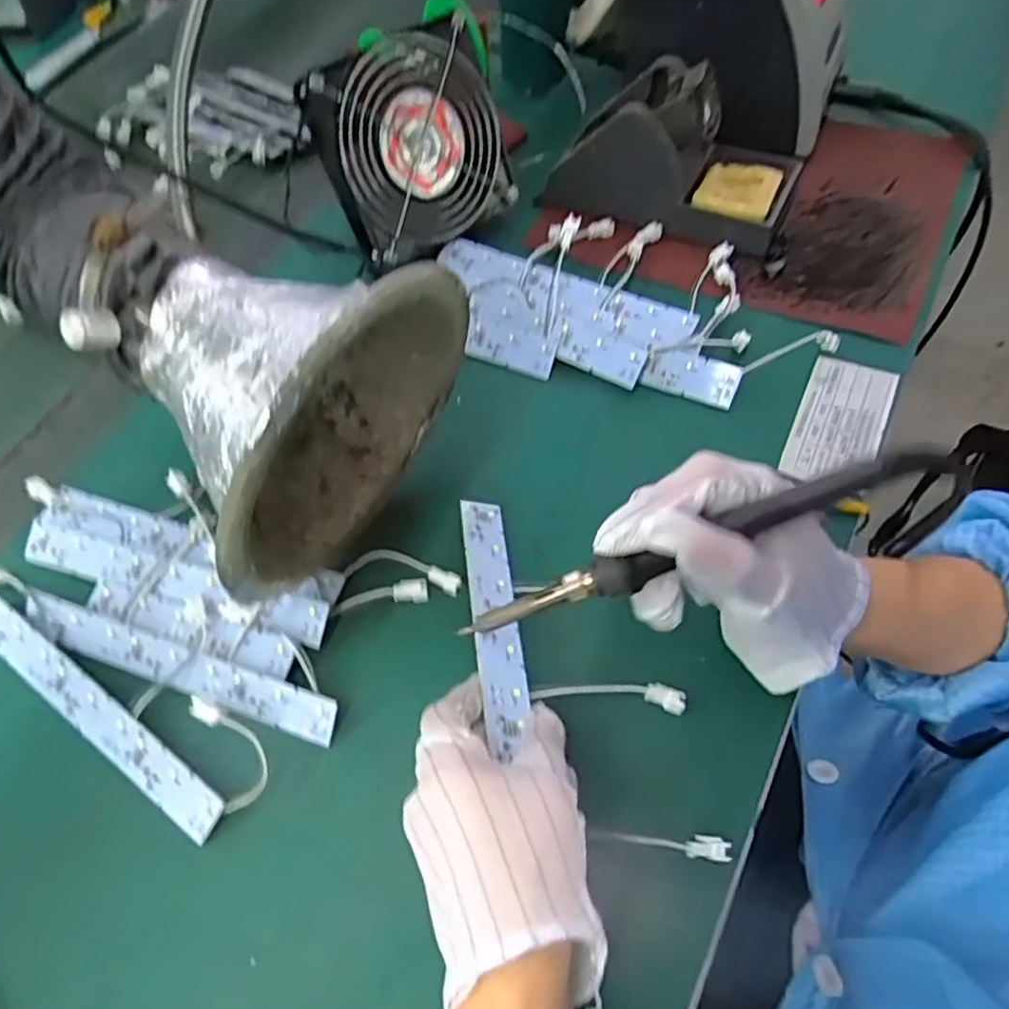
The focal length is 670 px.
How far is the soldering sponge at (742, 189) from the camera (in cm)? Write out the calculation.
Edge pixels: (701, 179), (776, 199)
Real span parallel to the image plane ≈ 5.6 cm
Span in pixels = √((776 − 701)² + (199 − 179)²) = 78 px
Distance = focal length × real span / span in pixels = 670 × 5.6 / 78 = 48.1 cm
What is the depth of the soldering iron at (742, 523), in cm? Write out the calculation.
Edge pixels: (461, 630), (951, 454)
Real span parallel to the image plane ≈ 20.9 cm
Span in pixels = √((951 − 461)² + (630 − 454)²) = 521 px
Distance = focal length × real span / span in pixels = 670 × 20.9 / 521 = 26.9 cm
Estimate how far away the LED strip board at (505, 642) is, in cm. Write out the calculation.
Edge pixels: (475, 501), (510, 757)
Real span parallel to the image plane ≈ 13.6 cm
Span in pixels = √((510 − 475)² + (757 − 501)²) = 258 px
Distance = focal length × real span / span in pixels = 670 × 13.6 / 258 = 35.3 cm
